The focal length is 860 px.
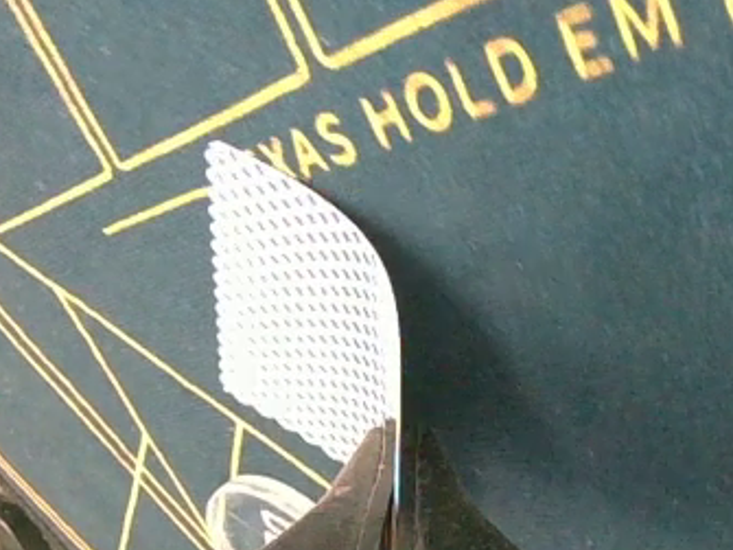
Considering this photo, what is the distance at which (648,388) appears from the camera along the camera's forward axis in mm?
122

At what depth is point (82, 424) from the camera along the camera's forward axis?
24.9 centimetres

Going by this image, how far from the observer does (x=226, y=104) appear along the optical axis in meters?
0.149

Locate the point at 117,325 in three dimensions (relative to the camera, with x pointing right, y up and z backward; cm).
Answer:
(-5.9, -1.2, -20.9)

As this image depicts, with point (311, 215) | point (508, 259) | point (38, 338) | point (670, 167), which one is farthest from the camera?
point (38, 338)

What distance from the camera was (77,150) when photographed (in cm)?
18.3

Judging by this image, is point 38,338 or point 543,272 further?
point 38,338

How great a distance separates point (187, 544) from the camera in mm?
248

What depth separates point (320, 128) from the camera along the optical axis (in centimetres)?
13.8

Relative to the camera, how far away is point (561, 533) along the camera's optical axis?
148 millimetres

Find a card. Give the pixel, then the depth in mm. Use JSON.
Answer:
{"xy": [300, 318], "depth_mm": 163}

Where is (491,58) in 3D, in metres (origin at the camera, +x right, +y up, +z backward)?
(0.016, 0.028, -0.113)

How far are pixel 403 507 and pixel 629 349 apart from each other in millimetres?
42

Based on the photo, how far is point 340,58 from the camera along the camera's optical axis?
0.424ft

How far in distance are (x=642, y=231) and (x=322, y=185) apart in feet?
0.181

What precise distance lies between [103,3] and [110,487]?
15.5 centimetres

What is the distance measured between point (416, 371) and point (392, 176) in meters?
0.037

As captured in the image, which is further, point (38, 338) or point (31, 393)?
point (31, 393)
